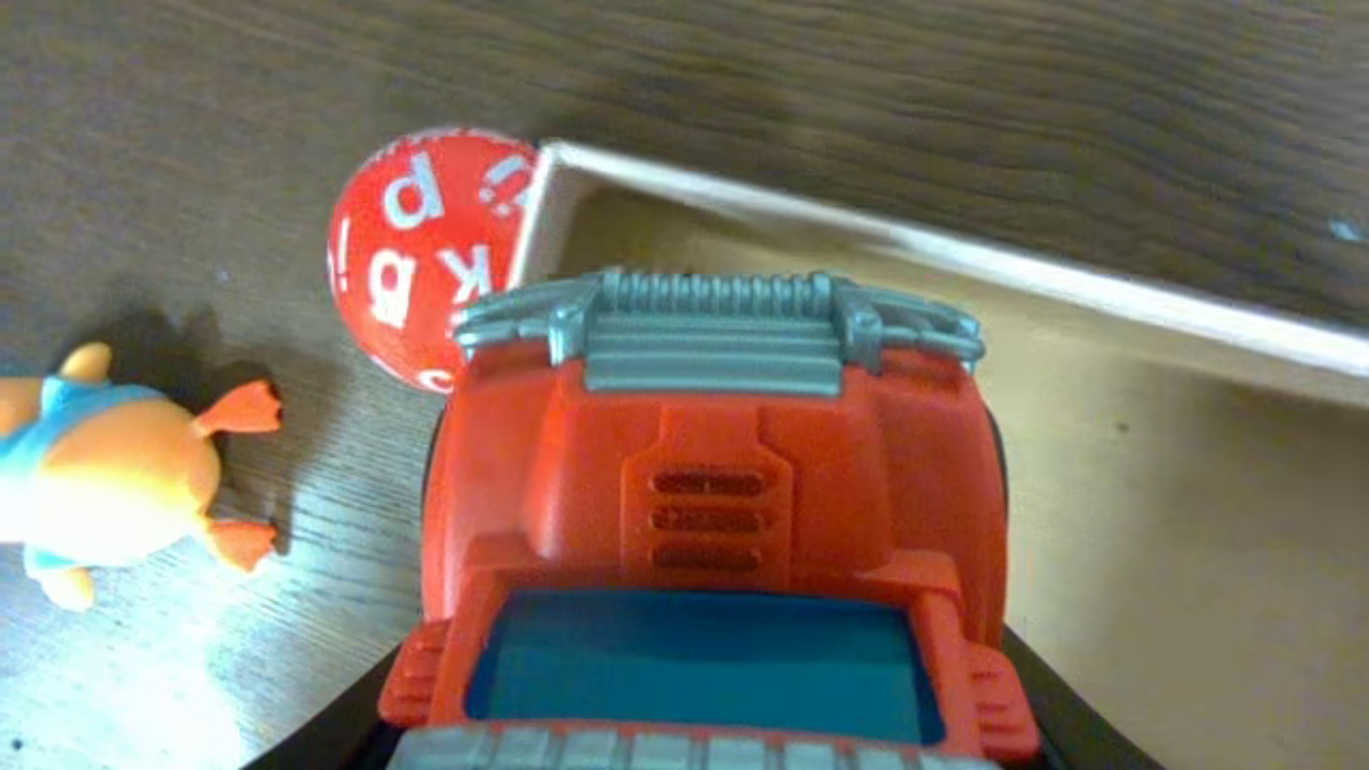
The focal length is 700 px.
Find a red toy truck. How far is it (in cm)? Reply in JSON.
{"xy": [715, 499], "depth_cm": 6.8}
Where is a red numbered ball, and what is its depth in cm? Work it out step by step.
Position in the image: (431, 204)
Opposite edges: (392, 373), (447, 128)
Apparent span = sqrt((447 - 392)**2 + (373 - 128)**2) = 251 px
True span ~ 5.6 cm
Distance = focal length * true span / apparent span = 700 * 5.6 / 251 = 15.6 cm
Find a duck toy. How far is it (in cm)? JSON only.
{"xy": [108, 452], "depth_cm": 19.7}
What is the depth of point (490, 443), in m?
0.07
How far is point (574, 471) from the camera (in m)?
0.07
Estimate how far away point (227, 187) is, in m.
0.23
